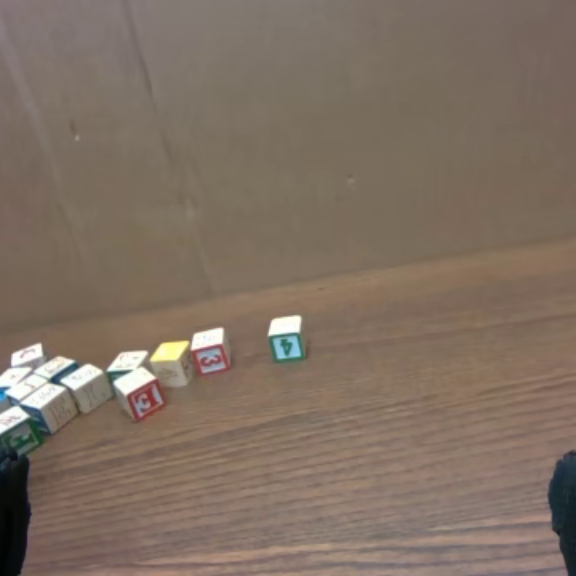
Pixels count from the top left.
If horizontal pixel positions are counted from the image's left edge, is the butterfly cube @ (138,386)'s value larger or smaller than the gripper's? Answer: Smaller.
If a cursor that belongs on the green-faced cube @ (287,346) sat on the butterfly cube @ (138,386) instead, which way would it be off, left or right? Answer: Left.
